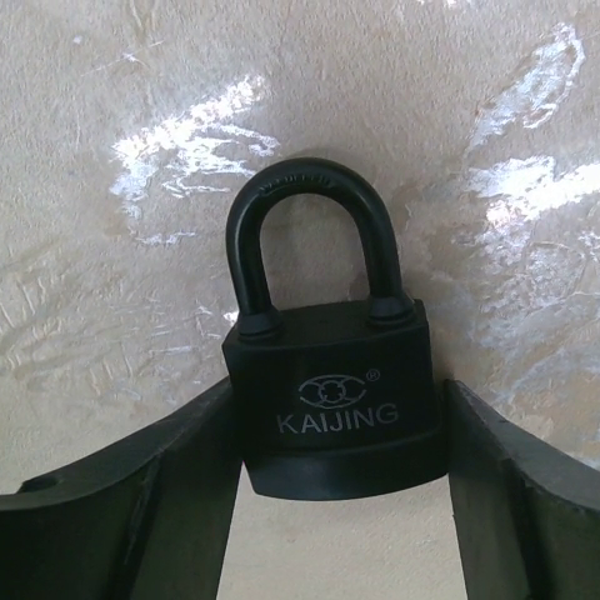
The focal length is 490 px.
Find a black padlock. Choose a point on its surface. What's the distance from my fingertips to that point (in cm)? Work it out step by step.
Where the fingertips would meet: pixel (346, 384), depth: about 14.8 cm
Black padlock: pixel (335, 393), depth: about 12.0 cm
Ahead = object depth - fingertip depth = 12.0 - 14.8 = -2.8 cm
Right of the fingertips: about -0.1 cm
Down from the fingertips: about -0.2 cm
Total distance = sqrt(ahead^2 + right^2 + down^2) = sqrt((-2.8)^2 + (-0.1)^2 + (-0.2)^2) = 2.8 cm
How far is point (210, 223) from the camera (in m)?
0.129
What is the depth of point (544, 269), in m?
0.132
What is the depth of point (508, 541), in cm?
7.3
